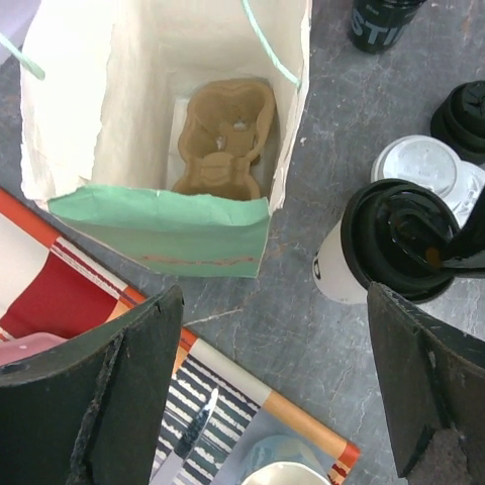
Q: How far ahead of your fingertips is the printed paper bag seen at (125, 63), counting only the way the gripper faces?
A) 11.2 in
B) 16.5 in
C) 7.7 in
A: C
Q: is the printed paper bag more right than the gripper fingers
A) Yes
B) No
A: B
